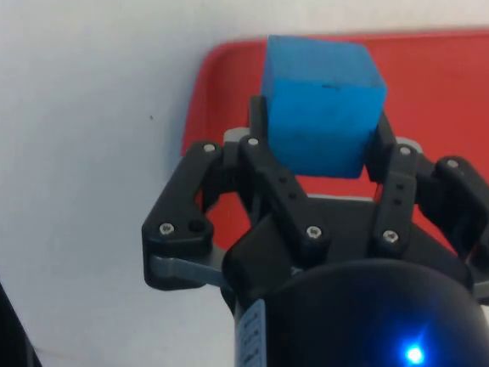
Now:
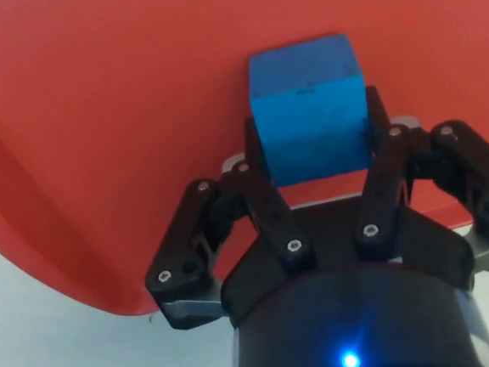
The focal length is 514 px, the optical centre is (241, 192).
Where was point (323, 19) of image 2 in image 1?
[448, 142]
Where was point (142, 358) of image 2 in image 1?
[202, 329]
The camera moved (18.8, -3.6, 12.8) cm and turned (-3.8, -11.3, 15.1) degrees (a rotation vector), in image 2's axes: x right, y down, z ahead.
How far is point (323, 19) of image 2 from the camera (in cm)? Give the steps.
In image 1: (448, 142)
Lens distortion: small
With the camera's turn undone = (448, 142) rotated by (3.8, 11.3, -15.1) degrees = (552, 27)
Parallax in x = 552 - 323 = 229 px
Pixels from centre = 552 - 241 = 311 px
Depth = (focal length × move right - pixels from centre × move ahead) / parallax = (514 × 18.8 - 311 × 12.8) / 229 = (9663.2 - 3980.8) / 229 = 5682.4 / 229 = 24.8 cm
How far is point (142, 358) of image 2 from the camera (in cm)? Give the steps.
In image 1: (202, 329)
Lens distortion: small
With the camera's turn undone = (202, 329) rotated by (3.8, 11.3, -15.1) degrees = (335, 287)
Parallax in x = 335 - 142 = 193 px
Pixels from centre = 335 - 241 = 94 px
Depth = (focal length × move right - pixels from centre × move ahead) / parallax = (514 × 18.8 - 94 × 12.8) / 193 = (9663.2 - 1203.2) / 193 = 8460 / 193 = 43.8 cm
